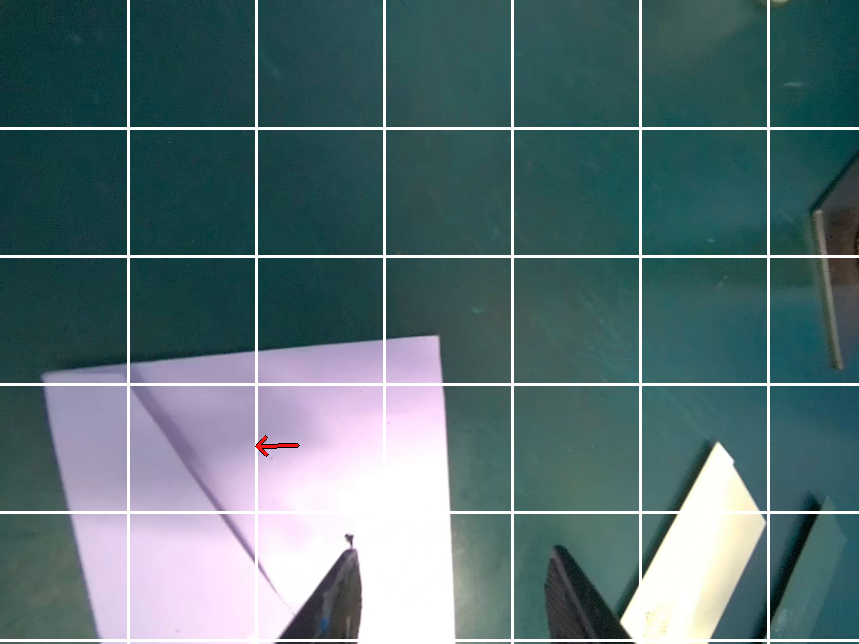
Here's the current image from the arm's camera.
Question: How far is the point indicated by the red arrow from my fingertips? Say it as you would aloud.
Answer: seven centimetres

